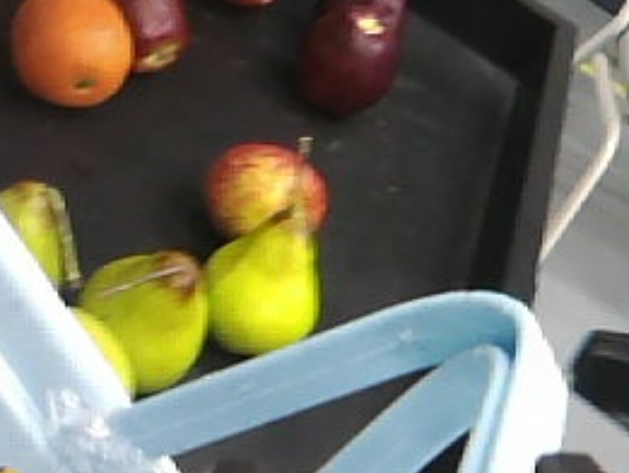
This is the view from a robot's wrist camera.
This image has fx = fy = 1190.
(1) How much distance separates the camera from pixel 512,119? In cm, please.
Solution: 112.0cm
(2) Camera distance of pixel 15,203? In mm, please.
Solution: 611mm
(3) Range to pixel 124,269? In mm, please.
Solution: 646mm
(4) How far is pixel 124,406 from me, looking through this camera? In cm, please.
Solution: 25.7cm
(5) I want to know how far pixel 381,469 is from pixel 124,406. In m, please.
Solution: 0.060m
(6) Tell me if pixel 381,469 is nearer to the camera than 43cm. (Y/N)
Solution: Y
